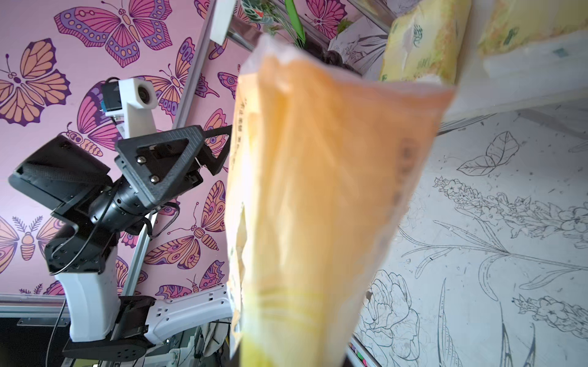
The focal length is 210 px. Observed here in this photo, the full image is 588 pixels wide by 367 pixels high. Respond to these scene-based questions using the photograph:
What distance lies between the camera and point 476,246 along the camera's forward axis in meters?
0.255

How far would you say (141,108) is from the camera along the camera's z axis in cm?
25.1

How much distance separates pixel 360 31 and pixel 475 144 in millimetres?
482

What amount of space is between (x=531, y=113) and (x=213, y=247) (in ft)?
2.657

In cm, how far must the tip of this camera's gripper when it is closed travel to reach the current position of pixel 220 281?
78.7

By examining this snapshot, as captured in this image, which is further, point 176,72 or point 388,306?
point 176,72

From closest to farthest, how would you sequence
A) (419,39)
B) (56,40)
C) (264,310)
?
(264,310) → (419,39) → (56,40)

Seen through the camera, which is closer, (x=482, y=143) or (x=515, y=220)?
(x=515, y=220)

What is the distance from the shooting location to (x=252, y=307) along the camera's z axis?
0.190 feet

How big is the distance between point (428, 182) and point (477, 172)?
62mm

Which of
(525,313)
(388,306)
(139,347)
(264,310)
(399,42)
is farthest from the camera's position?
(139,347)

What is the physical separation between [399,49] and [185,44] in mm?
620

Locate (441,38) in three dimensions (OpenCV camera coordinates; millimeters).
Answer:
(183, -161, 248)

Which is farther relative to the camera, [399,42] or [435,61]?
[399,42]

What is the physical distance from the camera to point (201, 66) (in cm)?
64.6

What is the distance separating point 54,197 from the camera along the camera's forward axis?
248 millimetres

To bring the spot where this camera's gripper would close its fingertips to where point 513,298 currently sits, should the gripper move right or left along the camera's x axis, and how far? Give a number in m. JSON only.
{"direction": "right", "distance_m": 0.237}

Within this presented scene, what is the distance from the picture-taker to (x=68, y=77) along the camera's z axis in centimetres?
53.8

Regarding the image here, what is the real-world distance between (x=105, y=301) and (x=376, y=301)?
0.468 metres

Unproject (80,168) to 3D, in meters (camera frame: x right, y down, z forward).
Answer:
(-0.249, -0.013, 0.246)

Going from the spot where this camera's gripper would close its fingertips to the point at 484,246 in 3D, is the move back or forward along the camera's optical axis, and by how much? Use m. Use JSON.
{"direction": "forward", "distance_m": 0.154}

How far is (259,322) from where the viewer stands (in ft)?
0.236

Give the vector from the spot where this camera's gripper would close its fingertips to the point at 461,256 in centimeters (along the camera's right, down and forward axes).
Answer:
(22.2, 4.0, 17.0)

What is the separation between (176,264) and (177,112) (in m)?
0.470

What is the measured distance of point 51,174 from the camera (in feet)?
0.756

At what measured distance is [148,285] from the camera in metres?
0.677

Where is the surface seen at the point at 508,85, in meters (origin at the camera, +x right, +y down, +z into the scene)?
(0.233, -0.095, 0.219)
